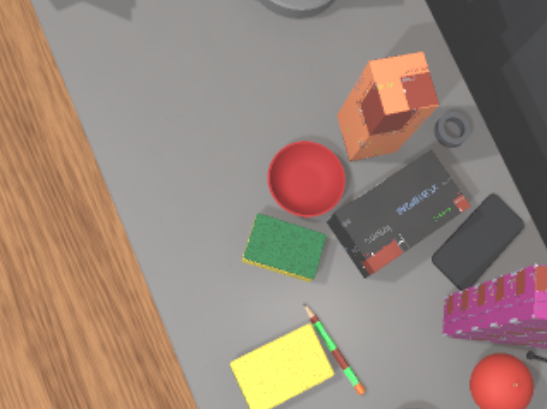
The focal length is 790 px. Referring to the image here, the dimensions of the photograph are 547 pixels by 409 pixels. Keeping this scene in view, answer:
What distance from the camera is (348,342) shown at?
3.394ft

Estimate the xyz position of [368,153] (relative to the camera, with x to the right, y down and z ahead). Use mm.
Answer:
(131, -70, 1071)

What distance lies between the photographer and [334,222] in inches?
40.69

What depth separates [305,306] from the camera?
1.032m

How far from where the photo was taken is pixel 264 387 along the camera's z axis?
3.224 feet

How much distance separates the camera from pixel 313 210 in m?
1.053

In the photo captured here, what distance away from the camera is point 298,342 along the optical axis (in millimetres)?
1000

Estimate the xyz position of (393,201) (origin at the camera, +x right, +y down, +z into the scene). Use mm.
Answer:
(157, -3, 1022)

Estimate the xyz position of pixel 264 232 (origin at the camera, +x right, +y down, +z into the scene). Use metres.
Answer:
(-0.011, 0.036, 1.020)

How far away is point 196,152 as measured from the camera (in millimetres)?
1069

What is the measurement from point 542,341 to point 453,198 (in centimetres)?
21.7

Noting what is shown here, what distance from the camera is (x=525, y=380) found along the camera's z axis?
976 millimetres

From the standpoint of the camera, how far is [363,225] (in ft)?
3.315
